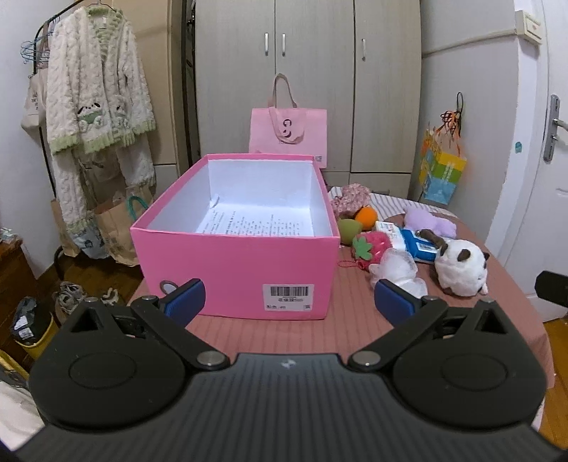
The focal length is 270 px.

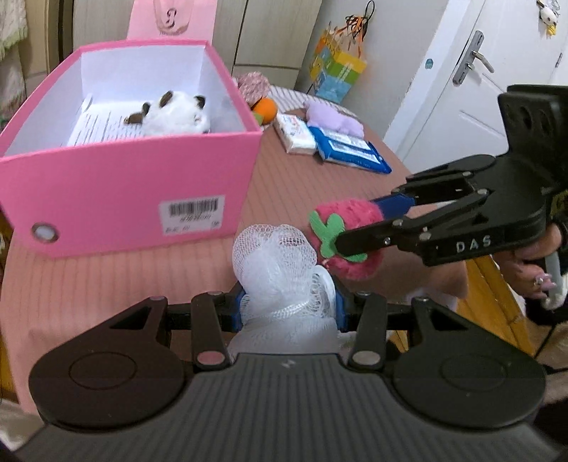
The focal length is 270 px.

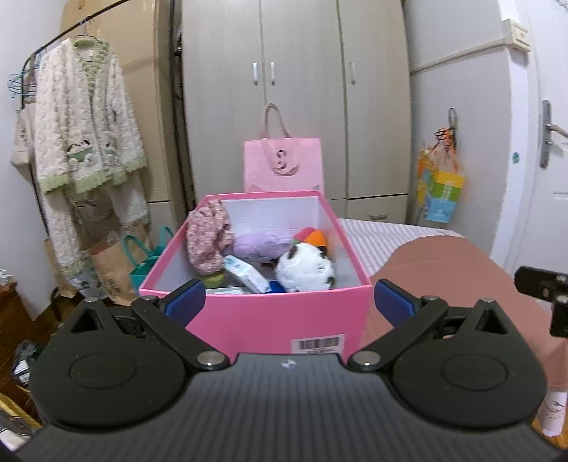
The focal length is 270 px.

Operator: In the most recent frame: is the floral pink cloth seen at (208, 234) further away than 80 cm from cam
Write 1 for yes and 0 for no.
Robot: 0
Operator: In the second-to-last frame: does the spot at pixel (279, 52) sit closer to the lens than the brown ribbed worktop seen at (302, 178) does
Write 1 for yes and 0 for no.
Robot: 0
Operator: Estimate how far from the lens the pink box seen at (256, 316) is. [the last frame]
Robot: The camera is separated from the pink box seen at (256, 316) by 20.6 cm.
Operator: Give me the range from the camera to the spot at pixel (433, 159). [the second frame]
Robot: The camera is separated from the spot at pixel (433, 159) by 93.8 cm.
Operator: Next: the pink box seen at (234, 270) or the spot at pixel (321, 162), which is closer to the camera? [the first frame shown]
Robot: Between the spot at pixel (321, 162) and the pink box seen at (234, 270), the nearer to the camera turns out to be the pink box seen at (234, 270).
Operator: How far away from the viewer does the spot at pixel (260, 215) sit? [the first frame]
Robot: The camera sees the spot at pixel (260, 215) at a depth of 48.8 cm.
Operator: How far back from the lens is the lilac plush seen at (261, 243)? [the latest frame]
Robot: The distance from the camera to the lilac plush seen at (261, 243) is 34.5 cm.
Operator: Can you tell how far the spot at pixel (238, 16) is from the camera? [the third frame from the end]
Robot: The depth of the spot at pixel (238, 16) is 87.1 cm.
